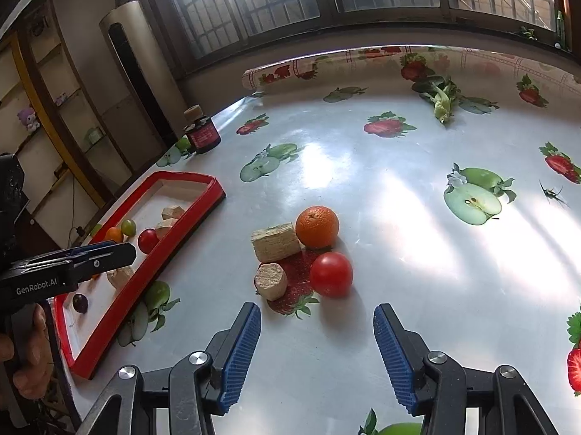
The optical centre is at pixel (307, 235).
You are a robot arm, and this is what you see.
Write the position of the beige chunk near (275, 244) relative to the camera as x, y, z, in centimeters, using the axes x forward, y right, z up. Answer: (20.7, -3.3, -0.1)
